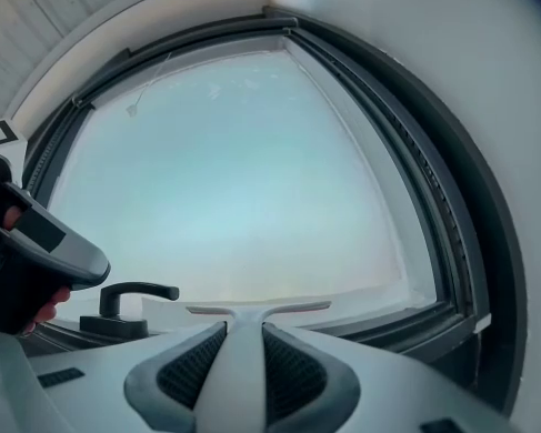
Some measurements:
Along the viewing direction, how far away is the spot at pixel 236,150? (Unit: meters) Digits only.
0.261
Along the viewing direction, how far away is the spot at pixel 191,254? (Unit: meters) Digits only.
0.198
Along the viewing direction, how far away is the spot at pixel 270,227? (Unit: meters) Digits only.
0.214
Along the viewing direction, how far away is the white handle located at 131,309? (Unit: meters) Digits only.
0.146
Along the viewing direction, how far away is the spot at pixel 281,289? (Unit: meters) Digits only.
0.179
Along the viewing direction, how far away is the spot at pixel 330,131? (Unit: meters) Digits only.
0.277
